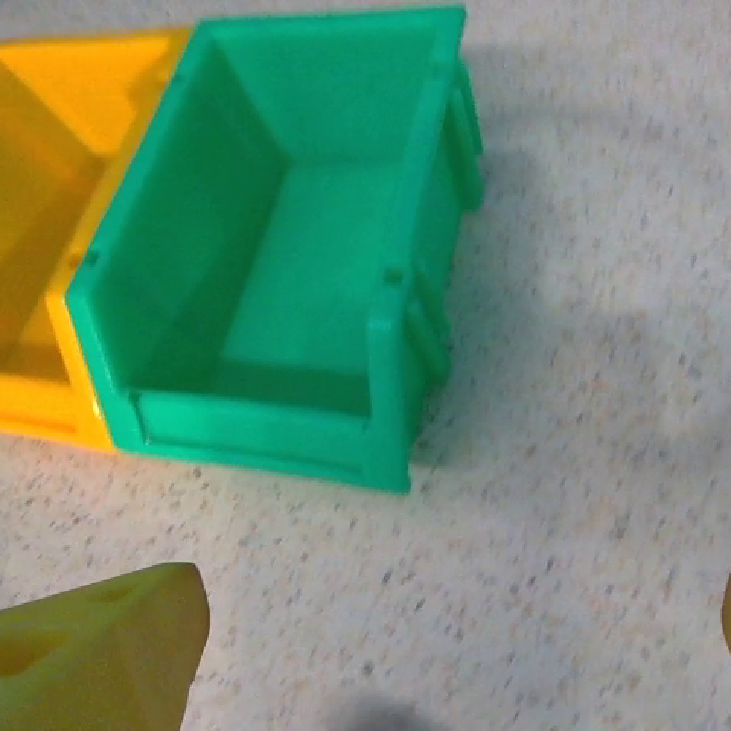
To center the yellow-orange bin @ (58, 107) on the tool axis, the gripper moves 21.4 centimetres left and 6.0 centimetres up.
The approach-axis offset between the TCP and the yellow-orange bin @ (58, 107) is 27.6 centimetres.
